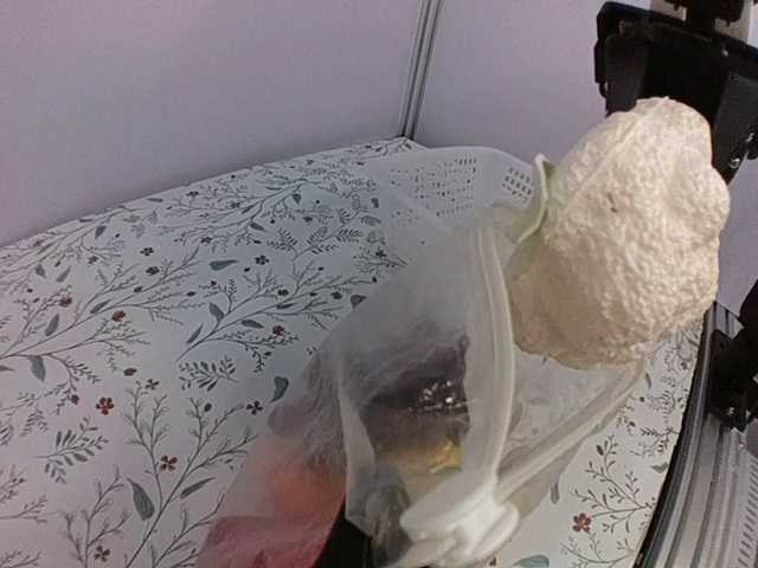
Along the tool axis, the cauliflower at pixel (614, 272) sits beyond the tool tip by twenty-one millimetres.
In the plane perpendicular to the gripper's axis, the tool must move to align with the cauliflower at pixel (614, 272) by sixty millimetres right and forty-nine millimetres up.
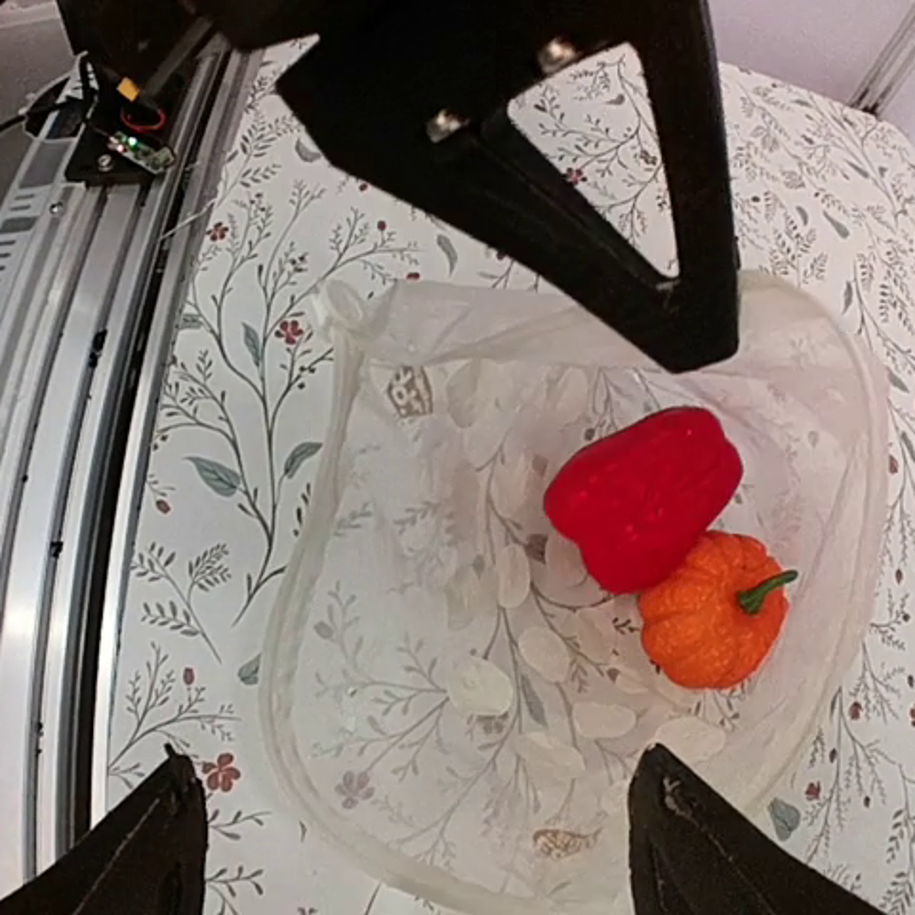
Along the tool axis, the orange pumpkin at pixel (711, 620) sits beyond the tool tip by one hundred forty-seven millimetres.
